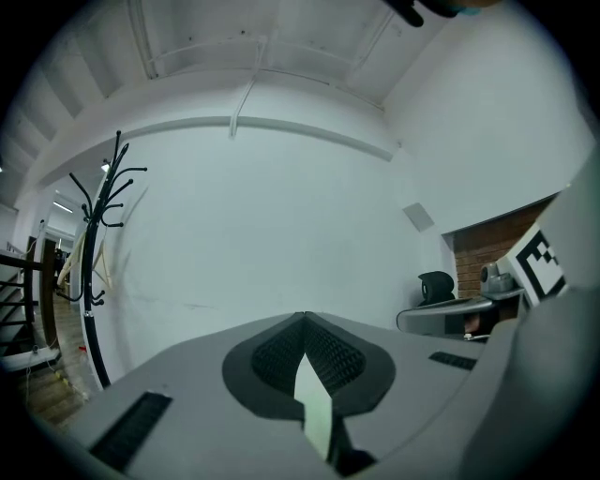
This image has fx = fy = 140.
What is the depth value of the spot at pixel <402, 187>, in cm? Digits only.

103.9

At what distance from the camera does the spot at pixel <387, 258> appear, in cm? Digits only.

81.4

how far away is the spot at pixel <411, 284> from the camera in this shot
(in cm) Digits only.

82.4

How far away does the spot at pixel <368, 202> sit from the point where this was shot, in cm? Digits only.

88.5

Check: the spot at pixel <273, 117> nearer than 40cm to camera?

no

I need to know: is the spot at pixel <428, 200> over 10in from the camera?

yes

